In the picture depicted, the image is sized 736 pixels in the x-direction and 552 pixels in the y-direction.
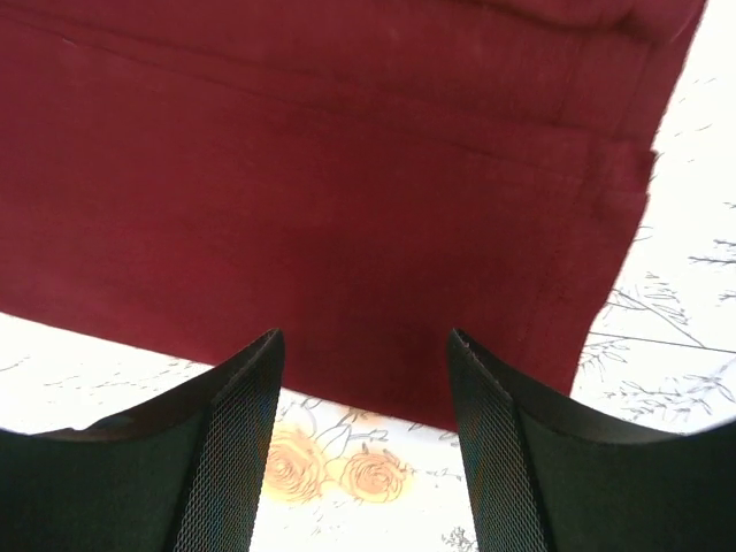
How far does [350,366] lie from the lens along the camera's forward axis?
17.8 centimetres

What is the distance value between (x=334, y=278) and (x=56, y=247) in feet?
0.376

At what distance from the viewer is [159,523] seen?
65 millimetres

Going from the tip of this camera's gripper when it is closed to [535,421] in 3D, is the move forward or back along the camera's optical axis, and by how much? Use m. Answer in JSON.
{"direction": "back", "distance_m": 0.075}

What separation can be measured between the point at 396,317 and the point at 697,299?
0.102 m

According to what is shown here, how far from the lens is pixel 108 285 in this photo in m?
0.183

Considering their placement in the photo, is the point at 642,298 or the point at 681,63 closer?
the point at 681,63

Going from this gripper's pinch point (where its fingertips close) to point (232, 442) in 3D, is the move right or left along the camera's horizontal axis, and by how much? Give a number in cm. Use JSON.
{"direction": "left", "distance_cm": 2.7}

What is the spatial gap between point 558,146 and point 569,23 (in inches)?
1.37

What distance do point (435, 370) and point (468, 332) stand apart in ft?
0.067

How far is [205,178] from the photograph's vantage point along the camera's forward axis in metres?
0.162

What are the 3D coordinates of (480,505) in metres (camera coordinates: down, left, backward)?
(0.052, -0.026, -0.105)

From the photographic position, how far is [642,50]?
5.14 inches

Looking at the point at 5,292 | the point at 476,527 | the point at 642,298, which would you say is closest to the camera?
the point at 476,527

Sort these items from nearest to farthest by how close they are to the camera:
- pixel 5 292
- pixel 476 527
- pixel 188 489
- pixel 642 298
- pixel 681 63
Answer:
pixel 188 489 < pixel 476 527 < pixel 681 63 < pixel 642 298 < pixel 5 292

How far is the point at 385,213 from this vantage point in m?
0.156

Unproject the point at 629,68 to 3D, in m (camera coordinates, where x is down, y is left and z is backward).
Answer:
(-0.063, -0.078, -0.133)

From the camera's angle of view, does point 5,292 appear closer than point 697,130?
No

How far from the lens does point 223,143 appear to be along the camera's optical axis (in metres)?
0.158

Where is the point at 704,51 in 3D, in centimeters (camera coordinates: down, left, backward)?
(-6.6, -9.7, -12.9)

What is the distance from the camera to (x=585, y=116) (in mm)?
138

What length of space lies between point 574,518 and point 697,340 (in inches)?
5.00

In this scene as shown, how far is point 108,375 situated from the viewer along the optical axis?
0.201 m

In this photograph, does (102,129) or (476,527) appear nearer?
(476,527)

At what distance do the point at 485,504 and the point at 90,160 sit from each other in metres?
0.174

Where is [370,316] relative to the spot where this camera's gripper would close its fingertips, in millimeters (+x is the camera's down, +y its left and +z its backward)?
(-6, -2, -21)

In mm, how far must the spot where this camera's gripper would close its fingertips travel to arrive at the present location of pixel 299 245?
43
